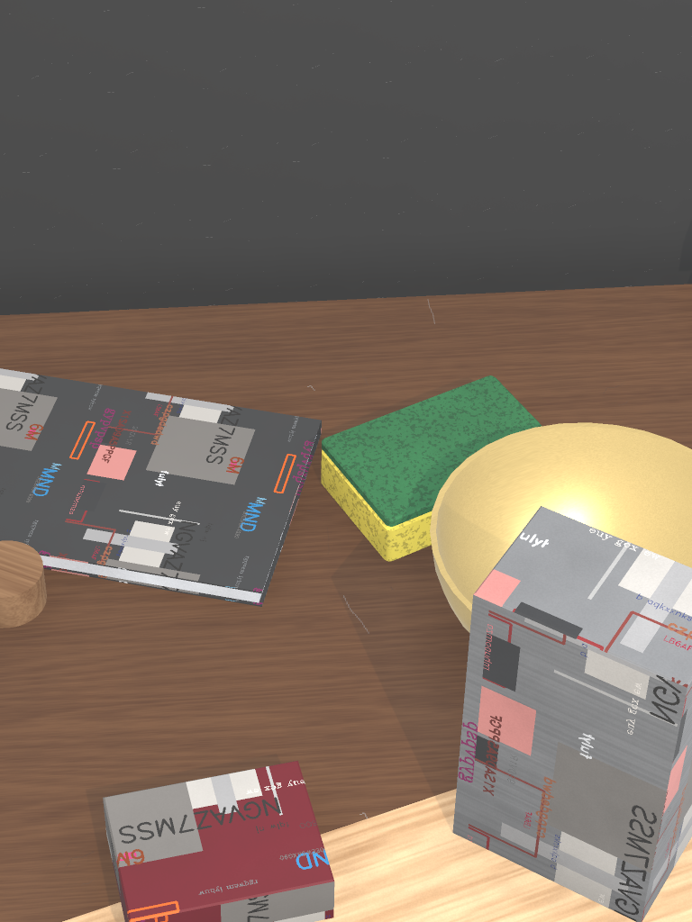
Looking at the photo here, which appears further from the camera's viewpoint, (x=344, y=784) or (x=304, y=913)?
(x=344, y=784)

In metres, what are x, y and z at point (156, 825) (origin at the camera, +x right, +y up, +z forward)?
(-0.084, -0.161, 0.919)

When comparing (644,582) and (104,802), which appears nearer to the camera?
(644,582)

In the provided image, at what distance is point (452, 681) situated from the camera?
1022 millimetres

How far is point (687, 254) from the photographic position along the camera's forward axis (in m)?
1.271

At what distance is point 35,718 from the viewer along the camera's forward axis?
3.281 feet

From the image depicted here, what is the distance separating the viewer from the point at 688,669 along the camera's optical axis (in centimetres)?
81.6

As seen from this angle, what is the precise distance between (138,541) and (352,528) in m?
0.113

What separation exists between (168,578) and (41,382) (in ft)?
0.549

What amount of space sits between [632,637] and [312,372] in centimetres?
40.4

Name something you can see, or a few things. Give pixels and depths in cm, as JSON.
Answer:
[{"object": "sponge", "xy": [414, 460], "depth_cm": 109.0}]

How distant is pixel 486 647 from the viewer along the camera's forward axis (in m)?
0.860

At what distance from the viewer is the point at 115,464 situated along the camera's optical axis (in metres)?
1.115

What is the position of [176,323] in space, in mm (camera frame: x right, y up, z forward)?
(-100, 81, 1220)

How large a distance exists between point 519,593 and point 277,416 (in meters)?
0.330

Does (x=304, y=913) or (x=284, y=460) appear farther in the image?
(x=284, y=460)

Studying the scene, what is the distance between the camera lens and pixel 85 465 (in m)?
1.114

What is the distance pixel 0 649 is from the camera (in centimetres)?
103.2
